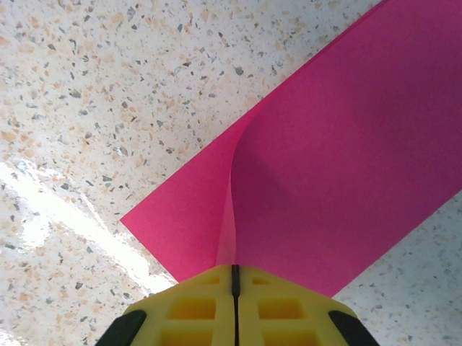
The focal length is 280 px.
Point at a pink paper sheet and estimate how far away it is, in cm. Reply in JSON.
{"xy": [307, 190], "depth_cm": 13.1}
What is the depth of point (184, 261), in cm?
13.0
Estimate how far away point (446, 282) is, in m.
0.147
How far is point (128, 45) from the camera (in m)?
0.119
